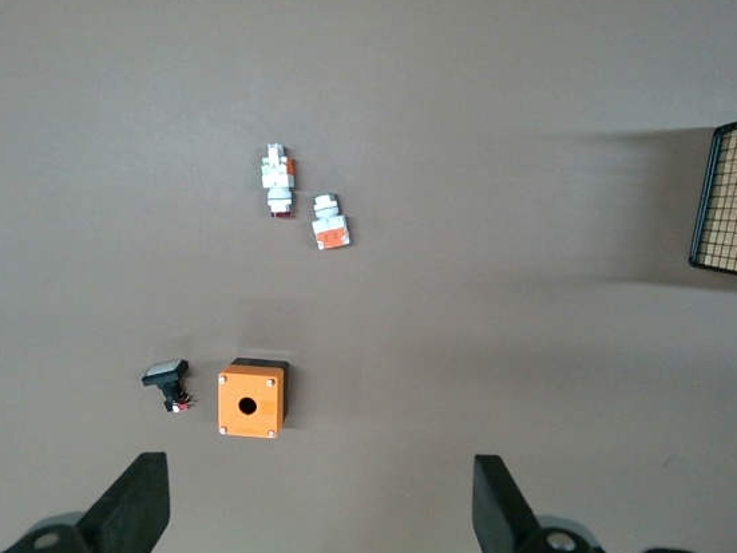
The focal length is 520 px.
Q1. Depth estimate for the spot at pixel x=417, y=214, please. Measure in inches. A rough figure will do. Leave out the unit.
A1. 25

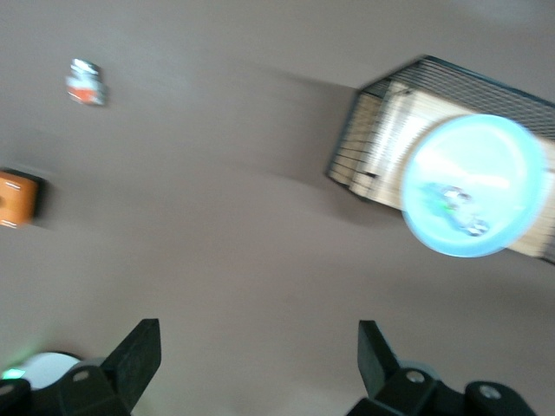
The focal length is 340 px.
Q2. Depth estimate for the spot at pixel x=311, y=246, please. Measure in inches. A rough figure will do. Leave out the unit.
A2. 25

